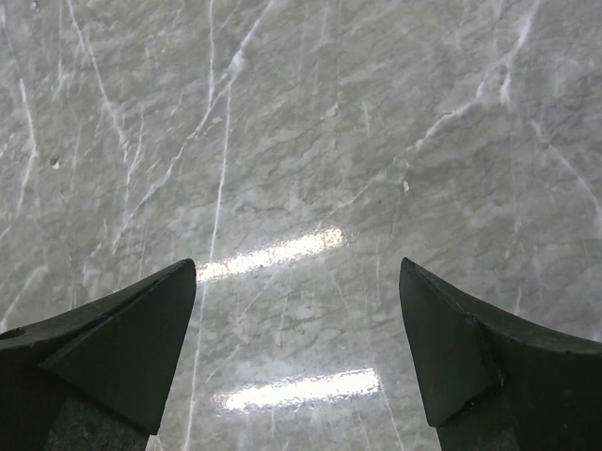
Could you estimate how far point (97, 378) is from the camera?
0.081 m

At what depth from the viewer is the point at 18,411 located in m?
0.062

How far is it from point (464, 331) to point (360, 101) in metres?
0.230

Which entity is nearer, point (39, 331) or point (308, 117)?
point (39, 331)

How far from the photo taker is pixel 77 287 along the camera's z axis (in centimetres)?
36.8

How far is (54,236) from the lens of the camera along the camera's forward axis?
1.263 ft

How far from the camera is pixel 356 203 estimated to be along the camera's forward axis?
277 mm

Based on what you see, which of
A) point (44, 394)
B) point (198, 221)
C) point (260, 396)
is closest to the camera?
point (44, 394)

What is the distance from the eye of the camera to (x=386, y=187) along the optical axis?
271 mm

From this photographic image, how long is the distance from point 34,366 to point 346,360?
233mm

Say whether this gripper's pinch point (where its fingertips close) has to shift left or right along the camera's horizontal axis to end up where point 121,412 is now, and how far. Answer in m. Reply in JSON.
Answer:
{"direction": "left", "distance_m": 0.041}

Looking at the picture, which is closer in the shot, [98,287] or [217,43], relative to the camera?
[217,43]

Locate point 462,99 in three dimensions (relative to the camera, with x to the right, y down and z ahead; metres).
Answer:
(0.108, -0.087, 0.257)

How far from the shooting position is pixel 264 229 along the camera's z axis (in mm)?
301

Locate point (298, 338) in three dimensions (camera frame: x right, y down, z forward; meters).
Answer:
(-0.007, 0.089, 0.284)

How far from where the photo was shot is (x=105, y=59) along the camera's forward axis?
38.0cm

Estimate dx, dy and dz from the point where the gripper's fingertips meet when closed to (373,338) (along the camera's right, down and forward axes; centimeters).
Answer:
(5.2, 6.4, 11.6)

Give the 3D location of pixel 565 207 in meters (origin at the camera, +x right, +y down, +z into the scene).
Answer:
(0.162, -0.010, 0.231)

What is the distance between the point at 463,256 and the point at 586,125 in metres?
0.112

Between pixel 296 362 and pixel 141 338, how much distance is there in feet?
0.653

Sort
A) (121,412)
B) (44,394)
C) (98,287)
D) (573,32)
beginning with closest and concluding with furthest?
(44,394) → (121,412) → (573,32) → (98,287)

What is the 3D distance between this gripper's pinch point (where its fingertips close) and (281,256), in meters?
0.146

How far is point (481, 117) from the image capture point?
0.252 metres

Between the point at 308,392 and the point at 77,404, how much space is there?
0.746 feet

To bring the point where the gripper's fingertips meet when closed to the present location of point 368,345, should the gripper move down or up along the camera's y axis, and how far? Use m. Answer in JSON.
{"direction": "down", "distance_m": 0.069}

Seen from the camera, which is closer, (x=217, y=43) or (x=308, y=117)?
(x=308, y=117)

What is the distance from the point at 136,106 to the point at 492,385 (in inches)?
15.06
